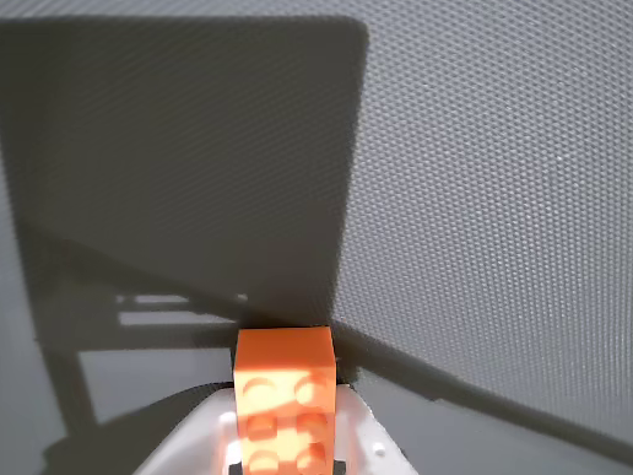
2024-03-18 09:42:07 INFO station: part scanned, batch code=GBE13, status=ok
1. What's the distance to the spot at pixel (x=243, y=109) from the camera position in m? Answer in a sentence.
Looking through the camera, the spot at pixel (x=243, y=109) is about 0.073 meters away.
2. nearer the camera? the spot at pixel (x=487, y=36) or the spot at pixel (x=385, y=421)
Answer in a sentence.
Between the spot at pixel (x=385, y=421) and the spot at pixel (x=487, y=36), the nearer to the camera turns out to be the spot at pixel (x=487, y=36).
3. What's the camera's distance to the lego block near (x=283, y=428) in m? Answer in a sentence.
Relative to the camera, the lego block near (x=283, y=428) sits at a depth of 0.085 meters.
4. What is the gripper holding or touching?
It appears to be holding an orange studded toy brick.
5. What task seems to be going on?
The robot seems to be picking up or placing a toy brick.
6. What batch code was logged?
The logged batch code was GBE13.
7. How much is the distance from the lego block near (x=283, y=428) to the spot at pixel (x=136, y=241) in m? Answer in a sentence.
The distance of the lego block near (x=283, y=428) from the spot at pixel (x=136, y=241) is about 0.048 meters.
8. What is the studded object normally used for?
Building toy models
